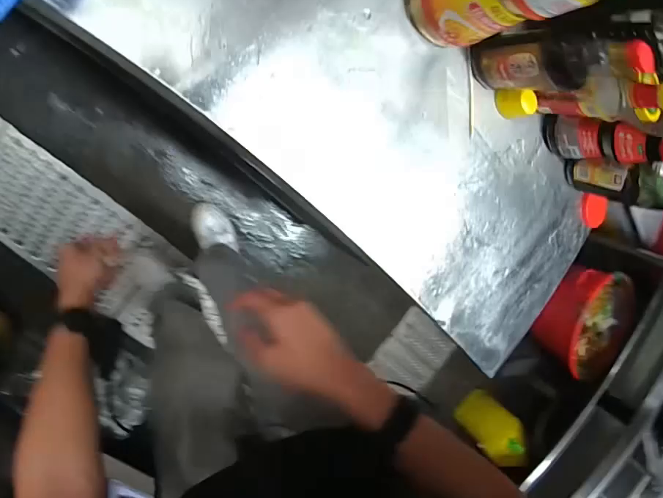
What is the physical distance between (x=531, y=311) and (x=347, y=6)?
0.503 metres

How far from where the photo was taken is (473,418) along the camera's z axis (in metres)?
1.716

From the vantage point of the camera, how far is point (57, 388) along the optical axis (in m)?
0.333

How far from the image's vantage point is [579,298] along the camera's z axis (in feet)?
4.699

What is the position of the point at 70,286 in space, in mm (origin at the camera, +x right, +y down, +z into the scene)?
(-291, 39, 443)

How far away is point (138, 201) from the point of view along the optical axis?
3.673ft

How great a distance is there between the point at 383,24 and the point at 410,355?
1354mm

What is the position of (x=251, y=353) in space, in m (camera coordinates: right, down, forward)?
(-0.075, 0.099, 0.414)

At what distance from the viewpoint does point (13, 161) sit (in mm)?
963

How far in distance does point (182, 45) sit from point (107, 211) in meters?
0.867

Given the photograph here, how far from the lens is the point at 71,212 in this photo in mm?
1072

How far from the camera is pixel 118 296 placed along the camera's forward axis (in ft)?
3.998

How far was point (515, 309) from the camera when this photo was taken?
635 millimetres

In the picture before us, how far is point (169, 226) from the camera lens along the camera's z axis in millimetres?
1157

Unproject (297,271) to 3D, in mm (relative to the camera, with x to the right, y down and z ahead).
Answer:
(-100, 65, 1316)
